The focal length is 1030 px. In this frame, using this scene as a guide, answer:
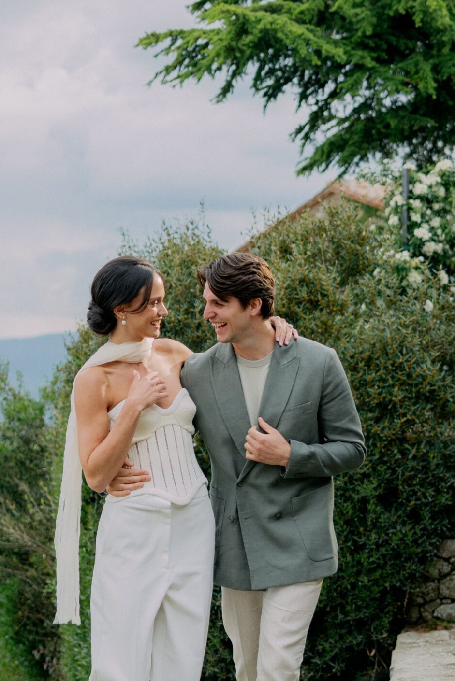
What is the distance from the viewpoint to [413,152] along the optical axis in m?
16.3

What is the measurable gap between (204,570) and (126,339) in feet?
2.97

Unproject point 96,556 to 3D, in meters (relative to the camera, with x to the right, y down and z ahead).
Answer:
(-0.48, 0.79, 3.78)

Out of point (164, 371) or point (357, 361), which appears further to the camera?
point (357, 361)

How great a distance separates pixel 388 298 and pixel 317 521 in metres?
4.34

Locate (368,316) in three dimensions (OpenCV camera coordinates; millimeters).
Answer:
(1073, -183, 7878)

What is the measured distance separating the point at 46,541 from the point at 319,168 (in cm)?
694

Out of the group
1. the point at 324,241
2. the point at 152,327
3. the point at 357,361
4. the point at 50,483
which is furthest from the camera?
the point at 50,483

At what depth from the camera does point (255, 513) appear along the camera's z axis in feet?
12.5

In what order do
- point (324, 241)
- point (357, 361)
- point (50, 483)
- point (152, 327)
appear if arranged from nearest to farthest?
point (152, 327), point (357, 361), point (324, 241), point (50, 483)

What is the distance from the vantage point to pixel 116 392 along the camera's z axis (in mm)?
3862

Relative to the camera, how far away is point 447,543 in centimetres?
733

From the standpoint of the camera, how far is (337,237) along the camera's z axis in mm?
9014

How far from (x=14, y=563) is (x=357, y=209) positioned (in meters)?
8.49

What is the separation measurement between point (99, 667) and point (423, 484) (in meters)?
3.86

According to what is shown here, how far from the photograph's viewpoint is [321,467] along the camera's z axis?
12.4ft

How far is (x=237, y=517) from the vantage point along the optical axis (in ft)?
12.7

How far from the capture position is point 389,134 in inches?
602

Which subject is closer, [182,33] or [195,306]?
[195,306]

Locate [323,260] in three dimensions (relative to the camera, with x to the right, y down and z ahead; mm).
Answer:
(826, -693, 8884)

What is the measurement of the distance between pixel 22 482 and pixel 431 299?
401 inches

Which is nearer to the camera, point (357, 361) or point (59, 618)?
point (59, 618)

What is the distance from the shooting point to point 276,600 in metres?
3.78
